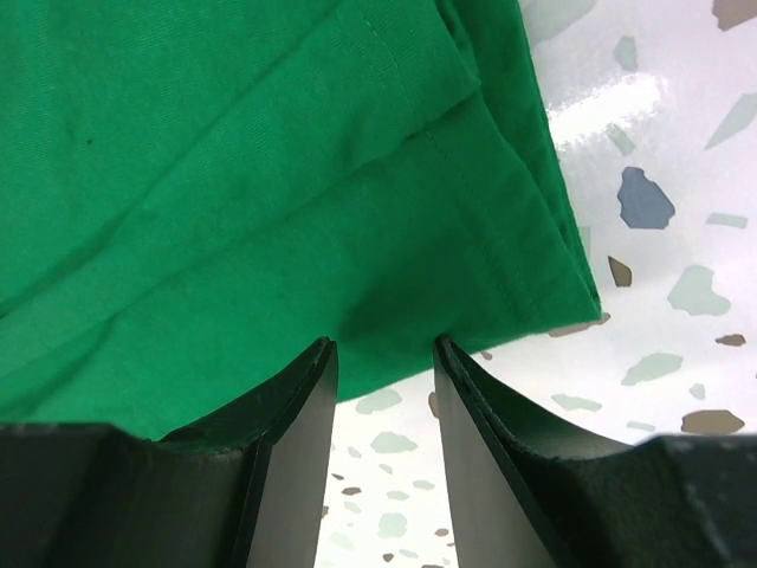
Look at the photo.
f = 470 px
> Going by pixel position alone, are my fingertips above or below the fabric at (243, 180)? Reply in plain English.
The fingertips appear below the fabric at (243, 180) in the image.
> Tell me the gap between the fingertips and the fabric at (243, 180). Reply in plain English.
Right now, the fabric is 0.066 m from the gripper tips.
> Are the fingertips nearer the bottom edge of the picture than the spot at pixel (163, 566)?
No.
